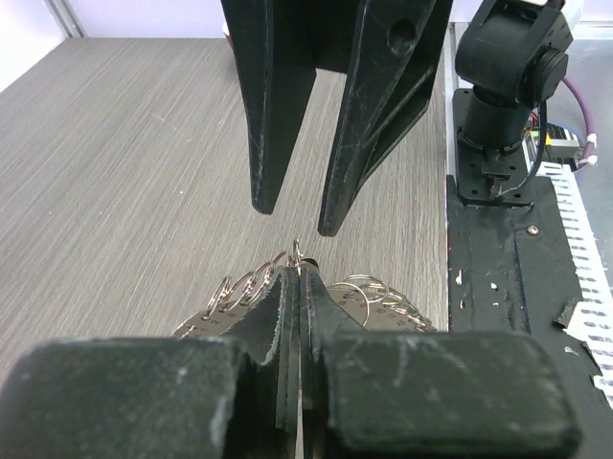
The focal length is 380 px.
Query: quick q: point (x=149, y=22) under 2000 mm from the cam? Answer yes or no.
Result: Yes
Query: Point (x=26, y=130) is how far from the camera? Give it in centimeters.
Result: Point (x=26, y=130) sits 53.4 cm from the camera.
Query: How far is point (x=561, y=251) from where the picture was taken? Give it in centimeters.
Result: The depth of point (x=561, y=251) is 33.0 cm.
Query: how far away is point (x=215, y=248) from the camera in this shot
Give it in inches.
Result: Seen from the camera, point (x=215, y=248) lies at a depth of 14.6 in.
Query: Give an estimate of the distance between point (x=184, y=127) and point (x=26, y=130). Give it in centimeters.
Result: Point (x=26, y=130) lies at a distance from point (x=184, y=127) of about 24.0 cm.
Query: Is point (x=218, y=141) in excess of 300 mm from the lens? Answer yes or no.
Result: Yes
